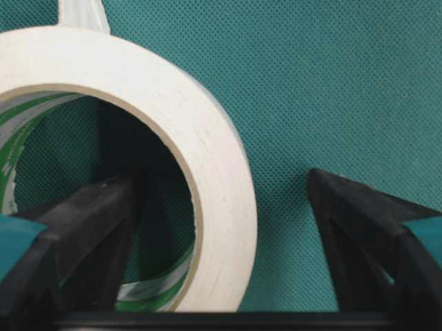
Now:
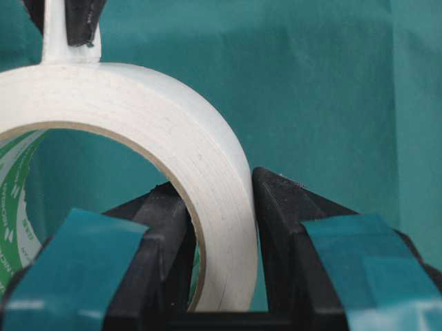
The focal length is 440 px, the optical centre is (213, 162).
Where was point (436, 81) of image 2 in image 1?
out of view
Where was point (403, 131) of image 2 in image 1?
out of view
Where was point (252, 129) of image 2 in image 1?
[280, 88]
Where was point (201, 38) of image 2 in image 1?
out of view
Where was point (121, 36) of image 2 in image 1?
out of view
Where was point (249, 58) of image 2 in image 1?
out of view
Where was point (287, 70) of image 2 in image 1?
out of view
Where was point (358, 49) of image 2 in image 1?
out of view
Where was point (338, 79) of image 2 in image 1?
out of view
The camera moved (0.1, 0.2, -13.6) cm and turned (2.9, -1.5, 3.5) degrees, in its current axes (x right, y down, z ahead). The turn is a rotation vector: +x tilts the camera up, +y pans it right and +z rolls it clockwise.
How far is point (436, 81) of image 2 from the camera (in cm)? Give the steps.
Match in image 1: out of view, so can't triangulate
Estimated depth: about 29.5 cm
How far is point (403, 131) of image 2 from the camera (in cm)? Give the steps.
Match in image 1: out of view, so can't triangulate
Estimated depth: about 29.8 cm
